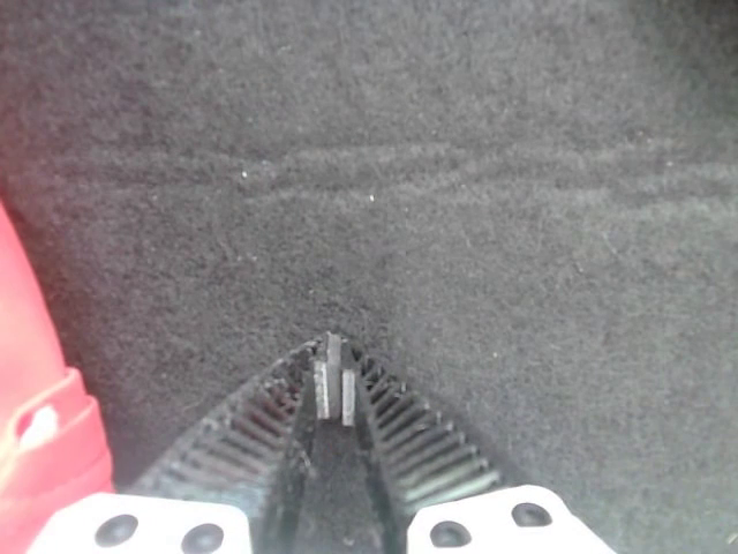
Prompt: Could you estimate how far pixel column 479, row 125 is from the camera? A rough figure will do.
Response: 12 centimeters.

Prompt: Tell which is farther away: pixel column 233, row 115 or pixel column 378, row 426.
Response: Pixel column 233, row 115.

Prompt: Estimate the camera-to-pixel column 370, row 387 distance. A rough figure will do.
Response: 11 centimeters.

